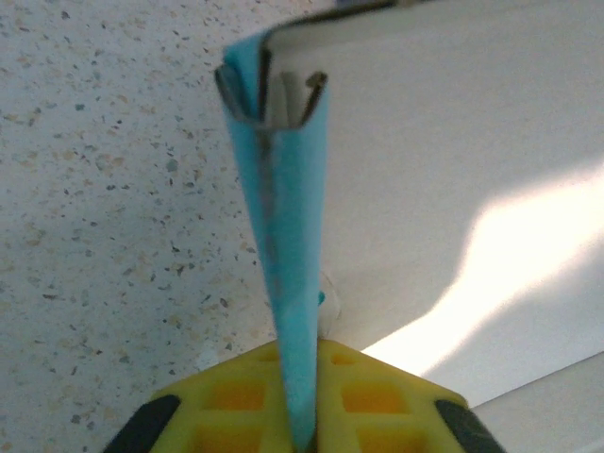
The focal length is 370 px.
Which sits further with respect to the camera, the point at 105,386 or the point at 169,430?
the point at 105,386

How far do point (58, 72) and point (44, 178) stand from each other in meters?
0.043

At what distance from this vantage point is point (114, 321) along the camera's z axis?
0.384 ft

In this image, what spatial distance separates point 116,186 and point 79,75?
1.83 inches

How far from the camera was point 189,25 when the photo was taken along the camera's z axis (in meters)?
0.156

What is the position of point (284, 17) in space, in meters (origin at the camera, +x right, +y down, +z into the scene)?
(-0.008, -0.098, 0.172)

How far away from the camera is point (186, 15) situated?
157 millimetres

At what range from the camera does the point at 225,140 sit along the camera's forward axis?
0.146 meters

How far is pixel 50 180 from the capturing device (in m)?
0.123

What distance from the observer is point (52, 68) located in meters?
0.134

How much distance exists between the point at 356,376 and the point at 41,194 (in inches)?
4.58

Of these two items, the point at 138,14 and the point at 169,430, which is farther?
the point at 138,14

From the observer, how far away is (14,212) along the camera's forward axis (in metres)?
0.118

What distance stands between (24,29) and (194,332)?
12.8 cm

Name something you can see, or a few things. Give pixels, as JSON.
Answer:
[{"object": "white floor panel", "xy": [453, 142]}, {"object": "folded-up blue side wall", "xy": [284, 189]}]

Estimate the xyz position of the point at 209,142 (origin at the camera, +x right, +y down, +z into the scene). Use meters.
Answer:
(-0.036, -0.033, 0.144)

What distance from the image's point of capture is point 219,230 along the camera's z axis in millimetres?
135

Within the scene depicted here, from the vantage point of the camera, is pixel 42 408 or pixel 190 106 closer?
pixel 42 408
